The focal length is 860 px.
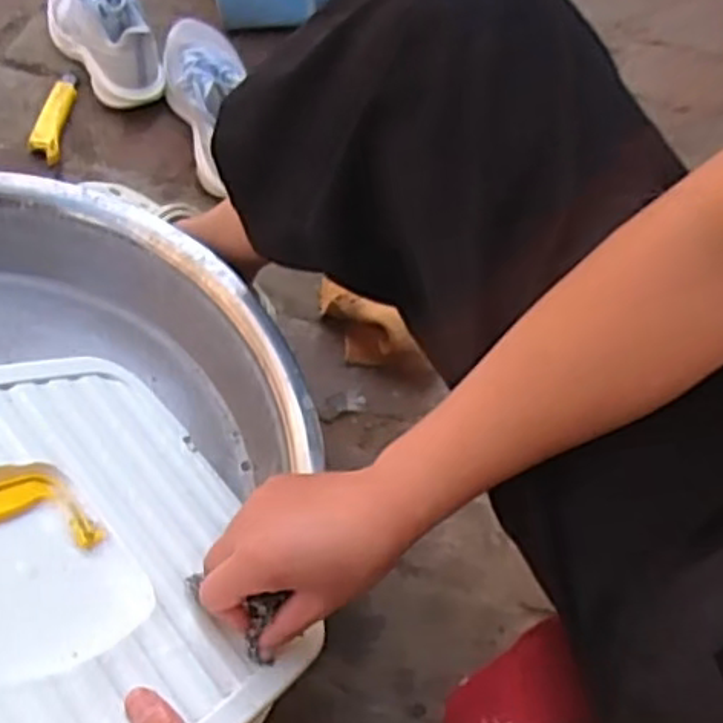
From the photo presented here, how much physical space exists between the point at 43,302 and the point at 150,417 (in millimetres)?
276

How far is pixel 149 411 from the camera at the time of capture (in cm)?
61.9

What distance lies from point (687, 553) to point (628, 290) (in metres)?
0.14

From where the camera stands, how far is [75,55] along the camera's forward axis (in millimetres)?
1060

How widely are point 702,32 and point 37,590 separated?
3.904 ft

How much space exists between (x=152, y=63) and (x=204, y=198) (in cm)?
16.8

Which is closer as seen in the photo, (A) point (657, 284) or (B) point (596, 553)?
(A) point (657, 284)

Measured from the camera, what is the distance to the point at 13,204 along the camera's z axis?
0.78 meters

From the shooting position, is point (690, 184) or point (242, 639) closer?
point (690, 184)

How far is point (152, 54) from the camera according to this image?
0.98 m

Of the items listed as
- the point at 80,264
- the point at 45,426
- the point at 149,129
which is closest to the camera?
the point at 45,426

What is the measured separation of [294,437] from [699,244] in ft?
1.23

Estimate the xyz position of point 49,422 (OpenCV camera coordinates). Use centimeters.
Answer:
(-20.4, 4.0, 53.5)

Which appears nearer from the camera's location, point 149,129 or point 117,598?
point 117,598

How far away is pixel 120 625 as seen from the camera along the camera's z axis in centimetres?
46.1

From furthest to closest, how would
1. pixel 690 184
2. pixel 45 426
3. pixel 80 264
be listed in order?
pixel 80 264, pixel 45 426, pixel 690 184

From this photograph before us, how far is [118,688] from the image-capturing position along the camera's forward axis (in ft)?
1.39

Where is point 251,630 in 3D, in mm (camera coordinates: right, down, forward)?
(-67, 159, 501)

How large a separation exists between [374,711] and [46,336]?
0.46m

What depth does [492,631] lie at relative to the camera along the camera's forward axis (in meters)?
0.79

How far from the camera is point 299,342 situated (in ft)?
2.98

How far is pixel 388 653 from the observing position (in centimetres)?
76.8

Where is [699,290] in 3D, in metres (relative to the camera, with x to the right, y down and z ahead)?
(0.144, -0.031, 0.406)
